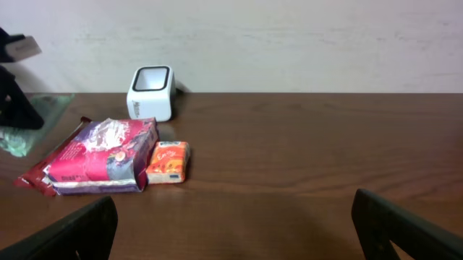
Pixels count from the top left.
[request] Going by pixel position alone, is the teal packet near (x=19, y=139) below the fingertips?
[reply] no
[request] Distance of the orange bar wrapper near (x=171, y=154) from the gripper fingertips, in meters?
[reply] 0.263 m
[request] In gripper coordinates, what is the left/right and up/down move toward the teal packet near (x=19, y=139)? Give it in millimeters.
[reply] 303 mm left, then 82 mm down
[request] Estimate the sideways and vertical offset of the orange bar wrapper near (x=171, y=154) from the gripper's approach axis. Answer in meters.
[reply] 0.087 m left, then 0.106 m down
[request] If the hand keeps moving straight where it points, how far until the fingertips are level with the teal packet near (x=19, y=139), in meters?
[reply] 0.224 m
